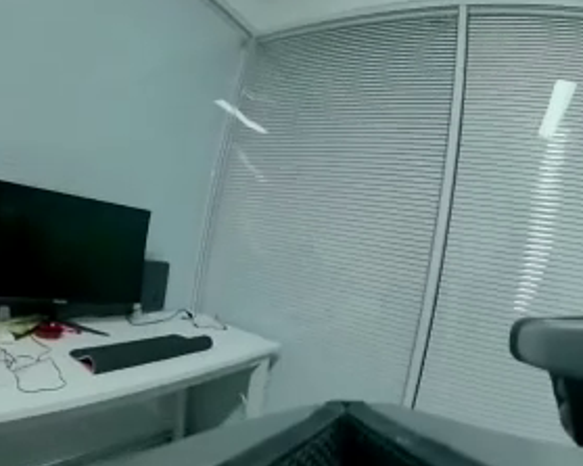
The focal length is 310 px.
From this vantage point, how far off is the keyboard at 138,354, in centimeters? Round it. 99 centimeters
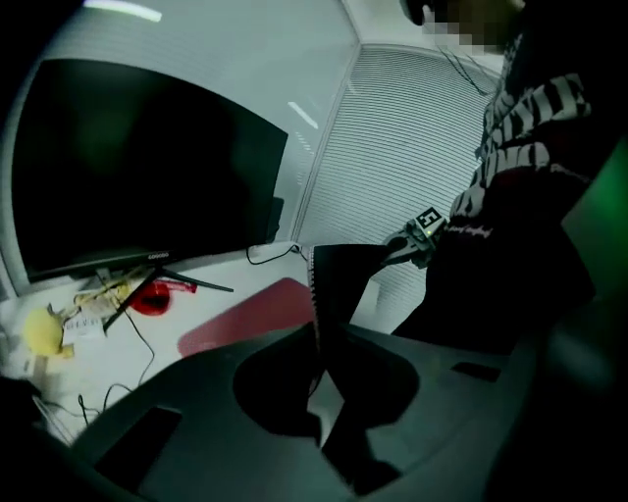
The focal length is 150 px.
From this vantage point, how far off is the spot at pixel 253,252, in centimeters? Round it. 65 centimeters
